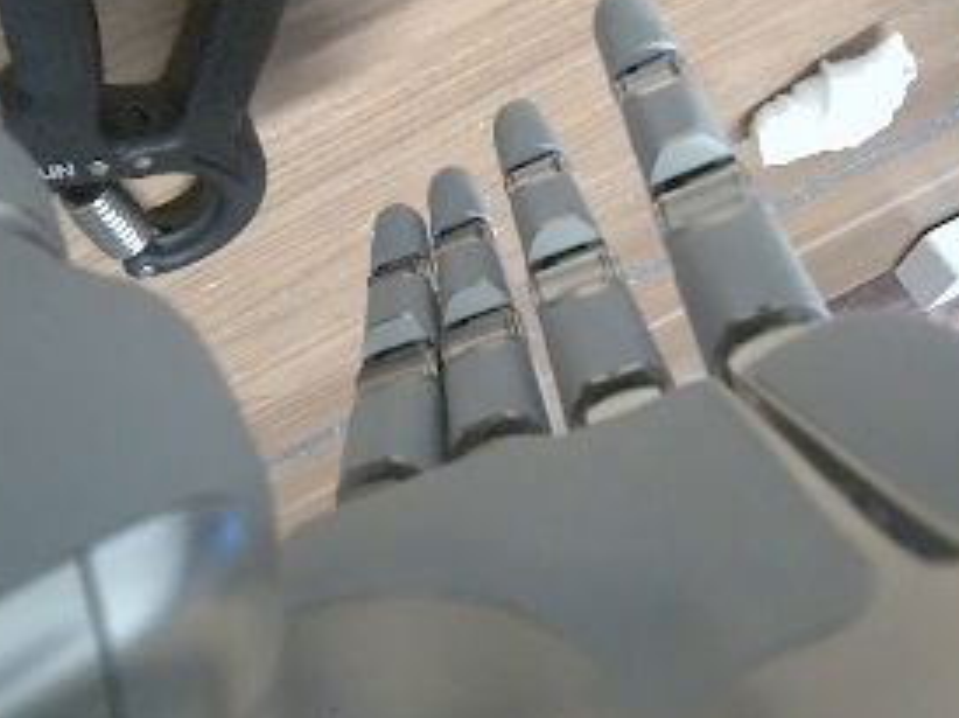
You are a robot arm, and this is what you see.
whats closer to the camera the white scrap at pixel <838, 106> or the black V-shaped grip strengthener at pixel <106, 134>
The black V-shaped grip strengthener
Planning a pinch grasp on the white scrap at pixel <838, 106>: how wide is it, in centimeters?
Around 3.6 cm
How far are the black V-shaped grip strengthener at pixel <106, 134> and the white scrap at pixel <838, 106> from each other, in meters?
Around 0.306 m
